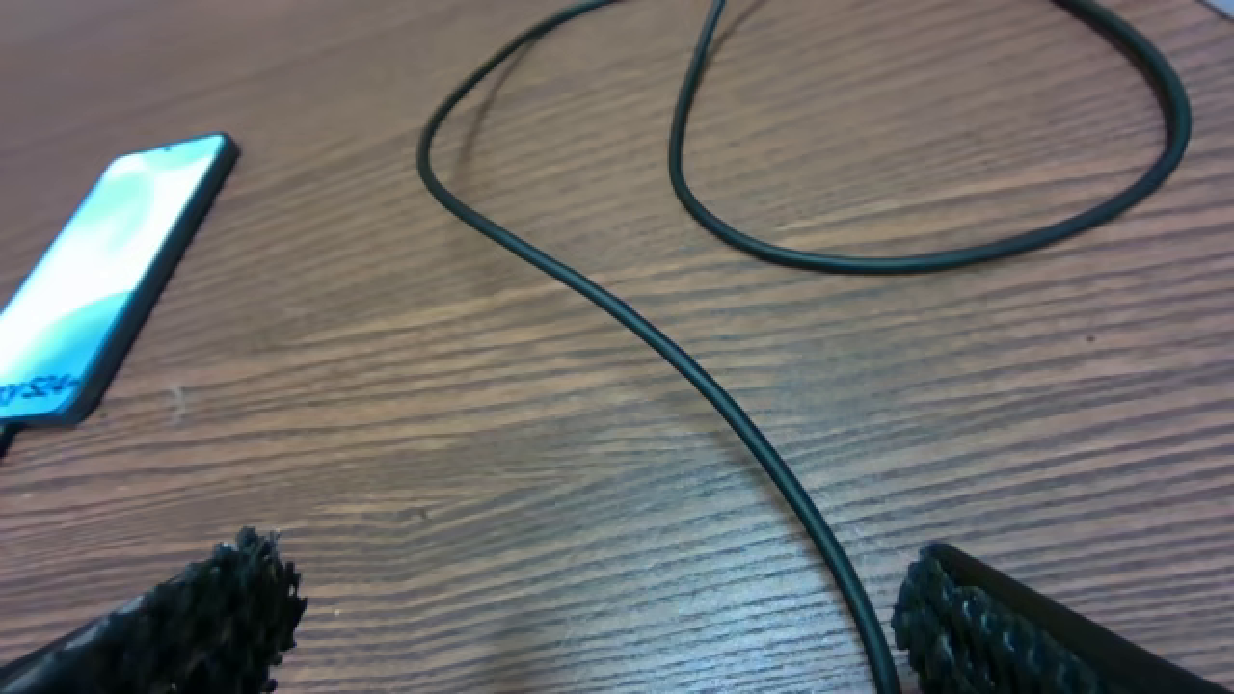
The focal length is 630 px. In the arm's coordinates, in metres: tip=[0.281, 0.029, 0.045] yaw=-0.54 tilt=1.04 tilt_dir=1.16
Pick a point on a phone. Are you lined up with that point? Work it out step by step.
Phone: pixel (74, 315)
Where the gripper would land if lowered straight down: (667, 636)
Error right in the image ≈ -0.244 m
Error up in the image ≈ 0.129 m
Image right, in the arm's axes = (cos(yaw), sin(yaw)) = (cos(-0.54), sin(-0.54)) = (0.858, -0.514)
Image up, in the arm's axes = (-sin(yaw), cos(yaw)) = (0.514, 0.858)
Move = error right * image right + error up * image up = -0.244 * (0.858, -0.514) + 0.129 * (0.514, 0.858) = (-0.143, 0.236) m
Target = tip + move = (0.281, 0.029) + (-0.143, 0.236) = (0.138, 0.265) m
Length of the move = sqrt((-0.143)^2 + 0.236^2) = 0.276 m
Lined up (within 0.02 m)? 0.276 >= 0.02, so no
